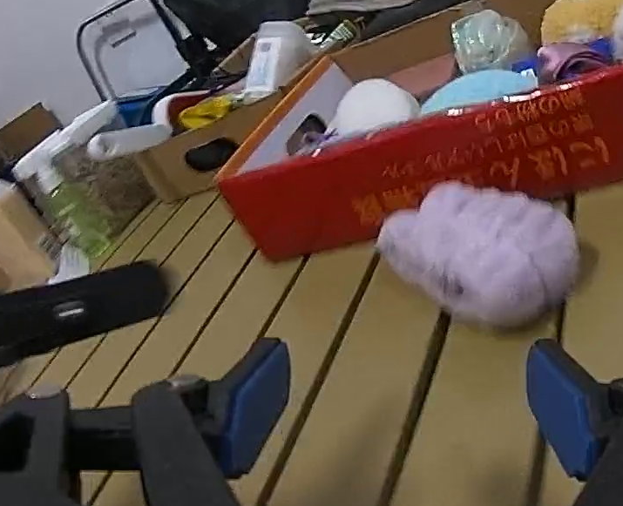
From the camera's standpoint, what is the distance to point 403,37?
54.6 centimetres

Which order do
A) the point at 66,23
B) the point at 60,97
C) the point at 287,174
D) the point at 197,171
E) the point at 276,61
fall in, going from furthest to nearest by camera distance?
the point at 60,97
the point at 66,23
the point at 197,171
the point at 276,61
the point at 287,174

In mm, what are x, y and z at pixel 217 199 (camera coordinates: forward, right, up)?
(643, -94, 53)

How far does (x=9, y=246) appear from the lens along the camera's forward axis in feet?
2.29

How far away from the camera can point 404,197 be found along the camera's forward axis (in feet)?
1.23

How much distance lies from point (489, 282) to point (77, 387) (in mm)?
323

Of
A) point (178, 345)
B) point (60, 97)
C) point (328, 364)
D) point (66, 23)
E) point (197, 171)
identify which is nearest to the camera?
point (328, 364)

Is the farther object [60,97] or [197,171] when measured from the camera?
[60,97]

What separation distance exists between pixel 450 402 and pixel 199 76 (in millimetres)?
792

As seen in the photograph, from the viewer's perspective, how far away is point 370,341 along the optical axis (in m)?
0.33

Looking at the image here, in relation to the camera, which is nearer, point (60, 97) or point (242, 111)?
point (242, 111)

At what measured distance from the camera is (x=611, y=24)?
0.40m

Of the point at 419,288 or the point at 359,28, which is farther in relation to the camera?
the point at 359,28

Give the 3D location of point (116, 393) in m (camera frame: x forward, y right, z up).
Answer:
(0.417, -0.132, -0.094)

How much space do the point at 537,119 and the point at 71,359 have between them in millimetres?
397

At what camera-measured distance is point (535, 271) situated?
265 millimetres

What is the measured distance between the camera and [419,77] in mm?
523

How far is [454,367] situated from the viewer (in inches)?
11.06

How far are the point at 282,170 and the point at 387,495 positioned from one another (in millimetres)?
213

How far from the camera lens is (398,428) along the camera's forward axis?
26.7cm

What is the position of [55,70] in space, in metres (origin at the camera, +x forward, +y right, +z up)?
(1.481, -0.648, 0.434)

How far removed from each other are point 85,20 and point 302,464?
1354 millimetres

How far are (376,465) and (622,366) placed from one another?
4.18 inches
